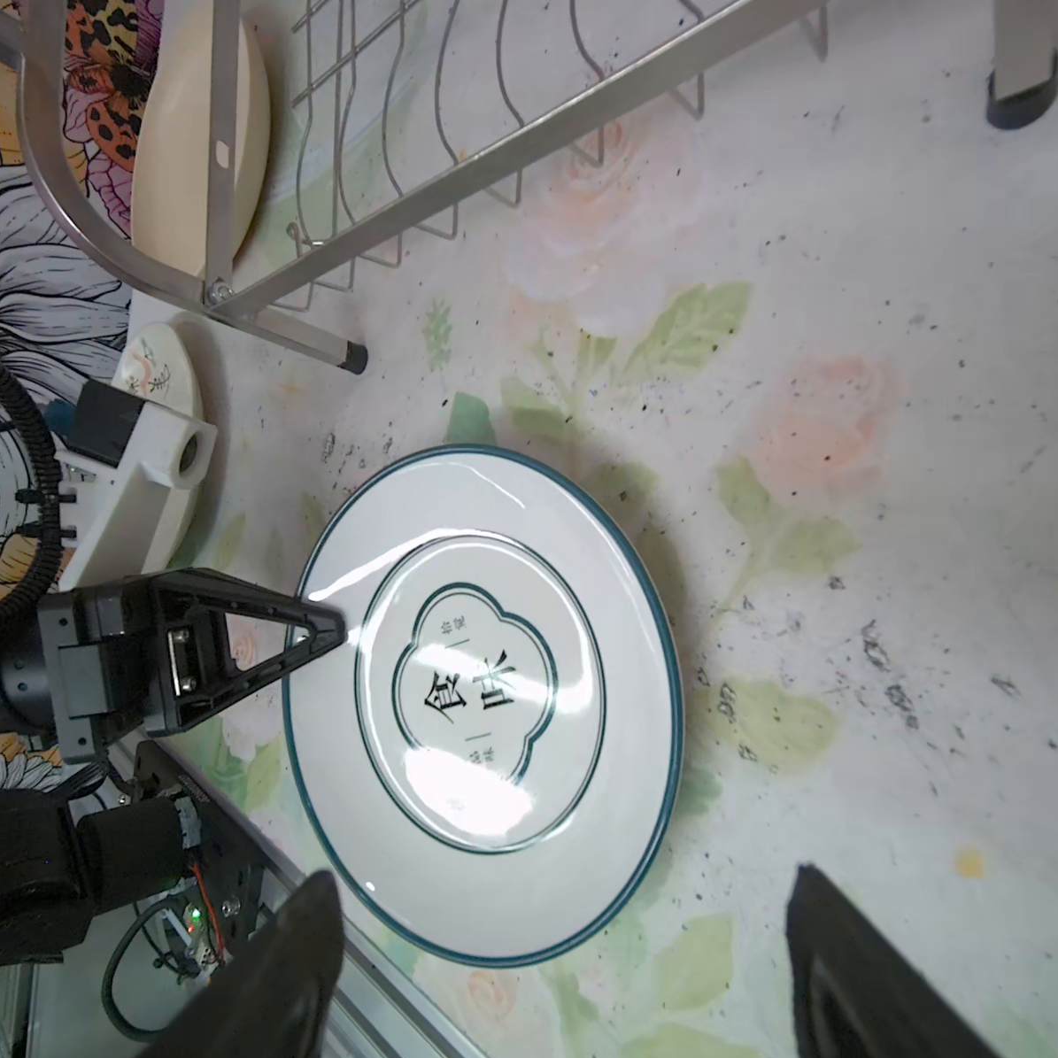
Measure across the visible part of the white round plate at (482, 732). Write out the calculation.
Physical size ≈ 20.5 cm
Edge pixels: (444, 956), (527, 458)
Size in the image = √((527 - 444)² + (956 - 458)²) = 505 px
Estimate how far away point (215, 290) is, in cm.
27.4
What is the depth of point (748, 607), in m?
0.209
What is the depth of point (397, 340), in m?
0.328
